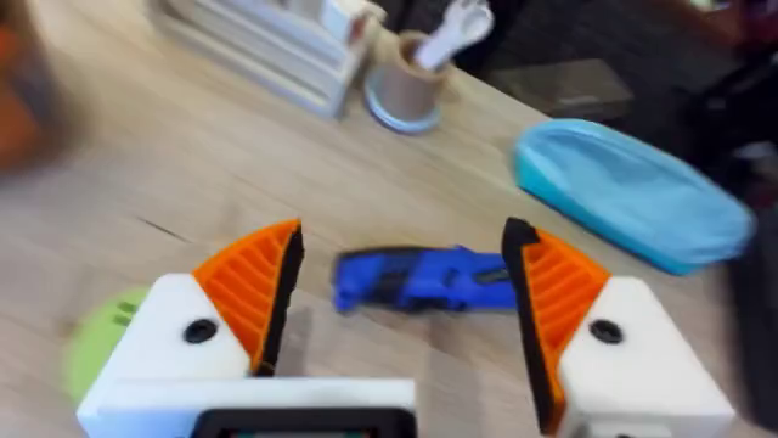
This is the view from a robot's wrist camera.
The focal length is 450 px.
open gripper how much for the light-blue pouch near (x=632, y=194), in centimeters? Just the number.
10.4
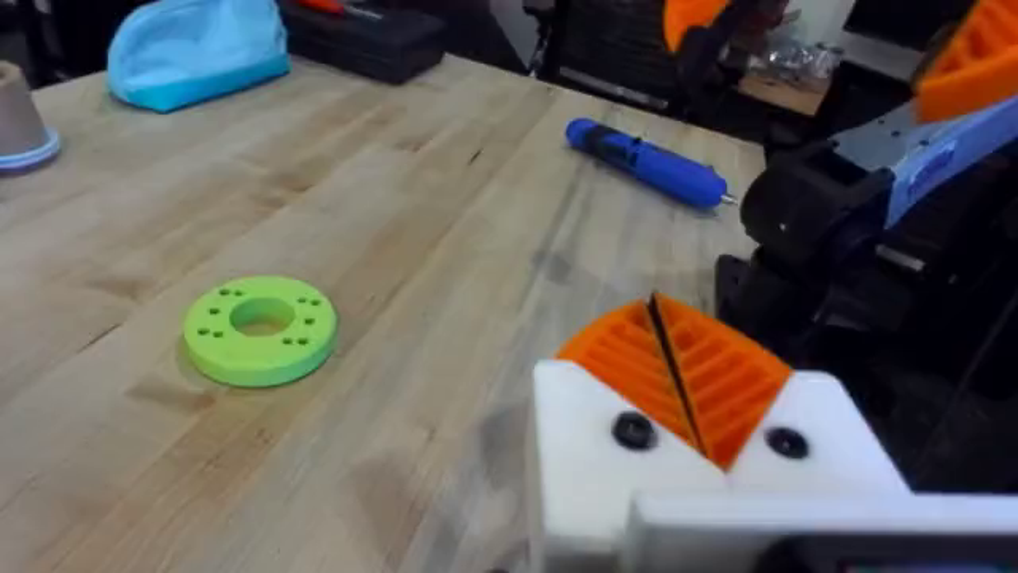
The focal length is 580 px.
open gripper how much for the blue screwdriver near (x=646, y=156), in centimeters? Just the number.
4.4
